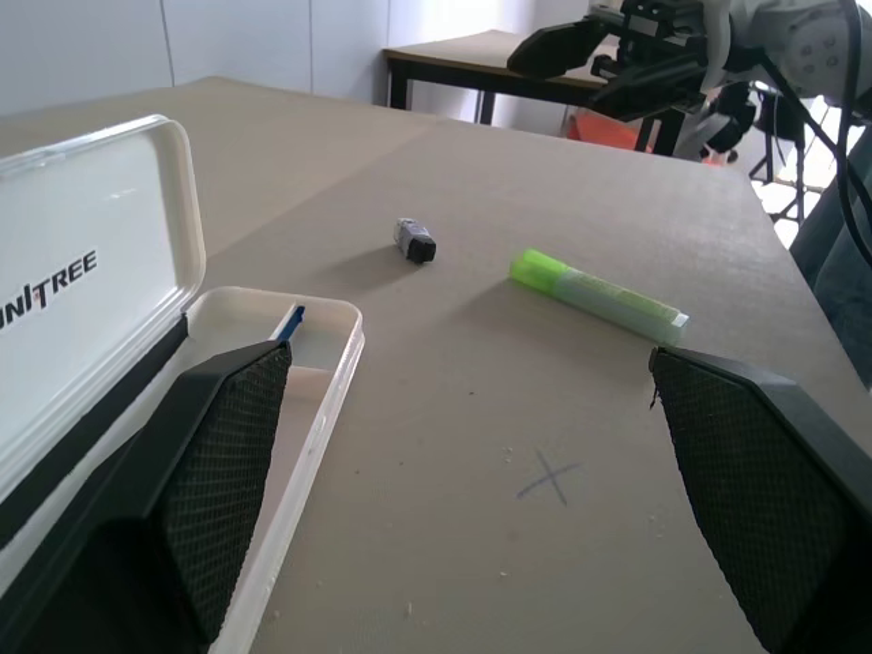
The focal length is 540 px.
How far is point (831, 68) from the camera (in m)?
0.320
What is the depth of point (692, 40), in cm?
31.8
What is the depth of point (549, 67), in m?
0.358
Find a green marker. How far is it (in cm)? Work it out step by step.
Position in the image: (646, 316)
Edge pixels: (514, 262), (682, 332)
Size in the image = sqrt((682 - 514)^2 + (332 - 262)^2) = 182 px
True size ≈ 10.9 cm
Distance = focal length * true size / size in the image = 540 * 10.9 / 182 = 32.3 cm
